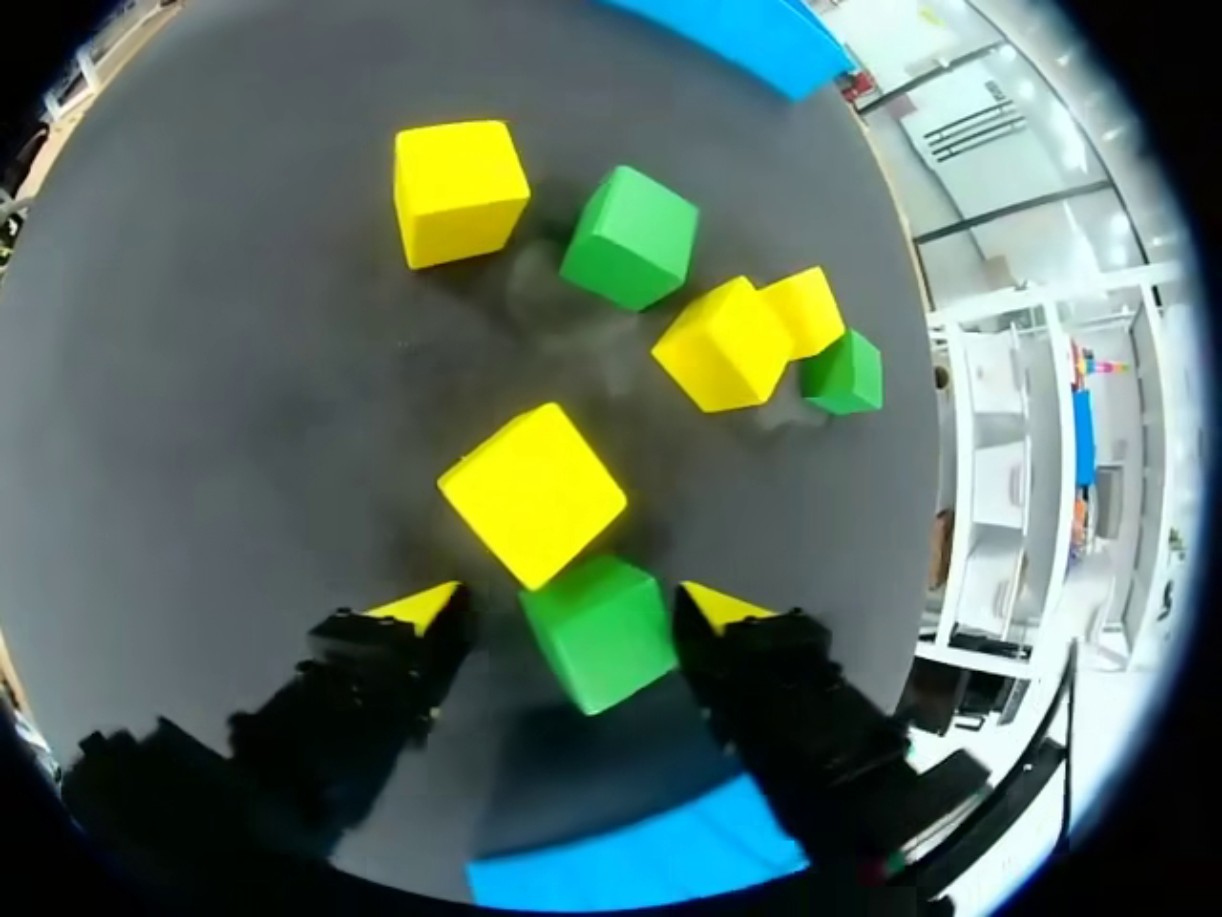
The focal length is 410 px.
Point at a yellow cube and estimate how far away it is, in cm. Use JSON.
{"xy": [537, 495], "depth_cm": 8.0}
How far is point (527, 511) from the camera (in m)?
0.08
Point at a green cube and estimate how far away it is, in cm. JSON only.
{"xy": [631, 249], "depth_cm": 9.6}
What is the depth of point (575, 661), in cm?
8.1
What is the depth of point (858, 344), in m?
0.14
